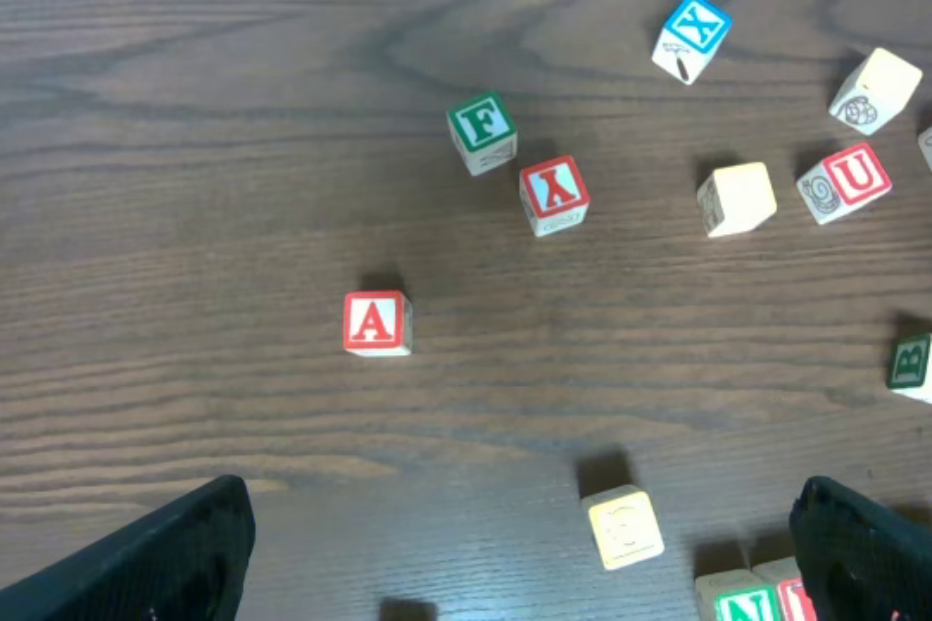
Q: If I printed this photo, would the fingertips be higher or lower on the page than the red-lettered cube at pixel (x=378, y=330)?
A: lower
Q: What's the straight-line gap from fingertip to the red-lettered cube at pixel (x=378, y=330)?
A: 205 mm
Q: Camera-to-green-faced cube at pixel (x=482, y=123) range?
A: 308 mm
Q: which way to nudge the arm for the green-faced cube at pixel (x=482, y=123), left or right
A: left
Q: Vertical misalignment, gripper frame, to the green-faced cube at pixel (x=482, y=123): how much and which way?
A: 30 mm up
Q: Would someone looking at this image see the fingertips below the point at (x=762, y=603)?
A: no
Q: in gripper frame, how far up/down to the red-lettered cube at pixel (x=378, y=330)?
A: 62 mm down
